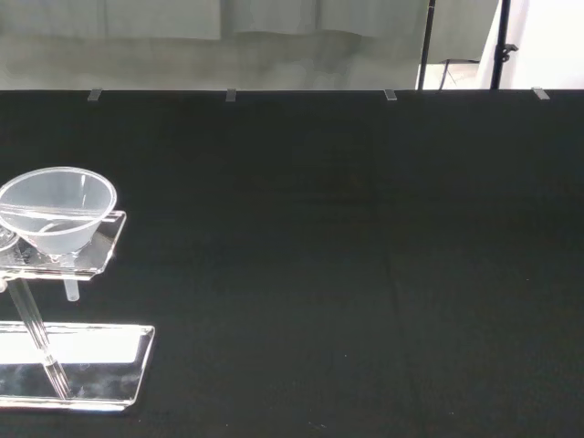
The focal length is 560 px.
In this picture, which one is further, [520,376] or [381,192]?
[381,192]

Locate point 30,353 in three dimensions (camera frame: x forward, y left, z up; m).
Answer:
(0.589, 0.276, -0.140)

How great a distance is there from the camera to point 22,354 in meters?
0.59

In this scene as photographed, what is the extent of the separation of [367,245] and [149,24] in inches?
26.56

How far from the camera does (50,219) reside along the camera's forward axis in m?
0.47

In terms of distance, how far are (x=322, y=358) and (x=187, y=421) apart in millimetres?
151

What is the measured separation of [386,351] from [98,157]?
53.9 centimetres

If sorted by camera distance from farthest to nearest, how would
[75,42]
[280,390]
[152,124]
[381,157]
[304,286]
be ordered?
[75,42] > [152,124] > [381,157] > [304,286] > [280,390]

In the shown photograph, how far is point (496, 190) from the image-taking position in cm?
82.4

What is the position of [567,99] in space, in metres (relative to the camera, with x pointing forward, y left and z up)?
(1.040, -0.503, 0.224)

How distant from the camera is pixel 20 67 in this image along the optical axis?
1172 millimetres

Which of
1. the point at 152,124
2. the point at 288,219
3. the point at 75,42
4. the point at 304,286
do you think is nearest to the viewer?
the point at 304,286

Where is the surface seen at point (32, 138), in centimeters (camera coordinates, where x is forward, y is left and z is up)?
(90.7, 42.3, 13.2)

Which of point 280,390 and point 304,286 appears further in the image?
point 304,286

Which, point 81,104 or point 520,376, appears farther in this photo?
point 81,104

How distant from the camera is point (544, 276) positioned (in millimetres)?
691

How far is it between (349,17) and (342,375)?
772 mm

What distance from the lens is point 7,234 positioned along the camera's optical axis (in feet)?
1.53

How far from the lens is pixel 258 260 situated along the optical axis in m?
0.70

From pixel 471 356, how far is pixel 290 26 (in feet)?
2.50

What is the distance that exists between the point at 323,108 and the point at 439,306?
0.48 meters

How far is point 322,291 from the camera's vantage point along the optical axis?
2.176 ft

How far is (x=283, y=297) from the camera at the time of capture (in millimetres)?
655
